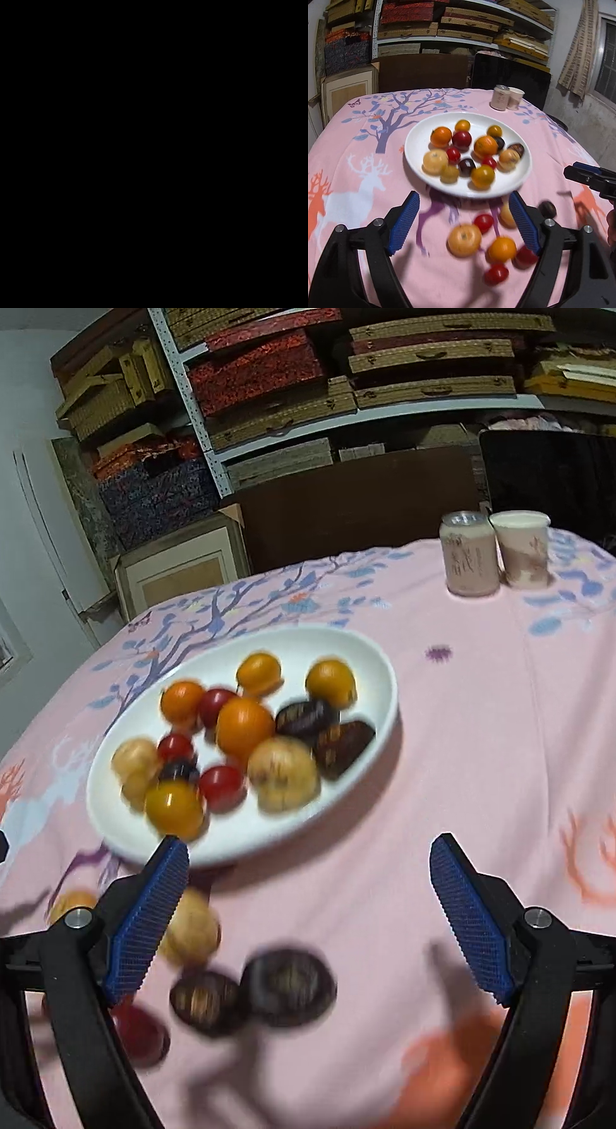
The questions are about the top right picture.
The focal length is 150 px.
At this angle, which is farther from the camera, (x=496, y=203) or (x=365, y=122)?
(x=365, y=122)

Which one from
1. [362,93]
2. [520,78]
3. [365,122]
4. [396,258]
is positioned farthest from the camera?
[520,78]

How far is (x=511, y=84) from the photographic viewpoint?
1.32 metres

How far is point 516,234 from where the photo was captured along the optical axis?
186mm

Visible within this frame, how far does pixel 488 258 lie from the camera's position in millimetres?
156

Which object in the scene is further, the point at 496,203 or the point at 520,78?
the point at 520,78

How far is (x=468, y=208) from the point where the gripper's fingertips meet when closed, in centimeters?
9.7

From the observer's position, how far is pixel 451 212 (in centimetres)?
20.1

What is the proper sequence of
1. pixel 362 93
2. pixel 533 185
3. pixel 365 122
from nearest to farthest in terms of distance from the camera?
pixel 533 185
pixel 365 122
pixel 362 93

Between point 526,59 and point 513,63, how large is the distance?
320mm

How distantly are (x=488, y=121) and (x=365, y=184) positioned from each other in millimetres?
320

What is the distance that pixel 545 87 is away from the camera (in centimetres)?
143.4

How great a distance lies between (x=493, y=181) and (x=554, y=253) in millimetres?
179

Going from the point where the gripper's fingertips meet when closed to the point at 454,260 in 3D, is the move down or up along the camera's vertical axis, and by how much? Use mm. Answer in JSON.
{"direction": "down", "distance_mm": 99}

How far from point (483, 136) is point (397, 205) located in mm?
195

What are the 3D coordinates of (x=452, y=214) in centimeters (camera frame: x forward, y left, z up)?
(20.0, 1.3, -8.8)

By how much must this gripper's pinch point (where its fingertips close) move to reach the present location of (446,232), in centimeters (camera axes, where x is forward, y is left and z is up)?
(5.0, 2.3, -7.0)

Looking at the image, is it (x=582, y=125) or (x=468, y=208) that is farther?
(x=582, y=125)

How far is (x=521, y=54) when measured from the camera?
1.21 m

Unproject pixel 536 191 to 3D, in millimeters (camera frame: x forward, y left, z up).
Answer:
(251, -146, -73)

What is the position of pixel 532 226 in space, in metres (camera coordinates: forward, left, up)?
(0.070, -0.041, -0.042)

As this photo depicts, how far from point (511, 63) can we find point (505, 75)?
0.15m

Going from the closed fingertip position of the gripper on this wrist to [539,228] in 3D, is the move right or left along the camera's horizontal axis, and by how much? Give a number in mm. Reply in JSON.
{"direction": "right", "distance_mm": 42}

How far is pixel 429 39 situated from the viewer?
96.3 centimetres

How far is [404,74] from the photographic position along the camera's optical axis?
1.08 meters

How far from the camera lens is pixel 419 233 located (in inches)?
6.75

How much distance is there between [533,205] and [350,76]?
1493 millimetres
